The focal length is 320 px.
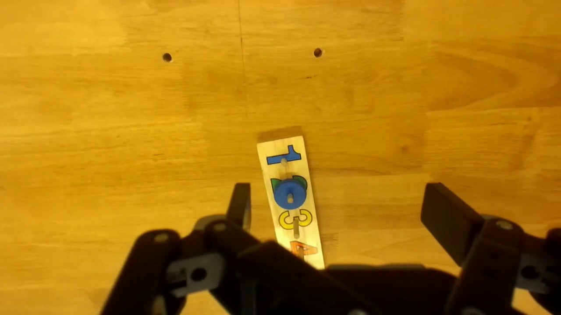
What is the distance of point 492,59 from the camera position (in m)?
0.343

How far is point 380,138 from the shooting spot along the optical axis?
374 mm

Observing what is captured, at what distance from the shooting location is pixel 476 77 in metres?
0.349

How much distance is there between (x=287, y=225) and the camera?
1.326 ft

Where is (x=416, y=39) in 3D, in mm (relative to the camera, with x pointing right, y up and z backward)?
(142, 125, -337)

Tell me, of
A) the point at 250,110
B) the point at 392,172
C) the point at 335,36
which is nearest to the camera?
the point at 335,36

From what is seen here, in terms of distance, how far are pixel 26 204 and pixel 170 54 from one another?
270 millimetres

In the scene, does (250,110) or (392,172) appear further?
(392,172)

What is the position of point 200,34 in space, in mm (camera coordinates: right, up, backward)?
(-84, 131, -337)

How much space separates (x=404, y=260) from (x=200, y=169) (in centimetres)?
29.3

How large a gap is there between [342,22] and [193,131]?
20.3 centimetres

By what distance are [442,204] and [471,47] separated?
0.272 metres

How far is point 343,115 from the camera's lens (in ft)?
1.197

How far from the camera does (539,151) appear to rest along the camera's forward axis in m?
0.377

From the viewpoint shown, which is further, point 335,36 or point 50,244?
point 50,244

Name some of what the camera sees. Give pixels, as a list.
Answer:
- ring [283,193]

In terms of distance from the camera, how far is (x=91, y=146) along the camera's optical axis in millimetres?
379

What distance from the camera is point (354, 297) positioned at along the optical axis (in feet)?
0.240
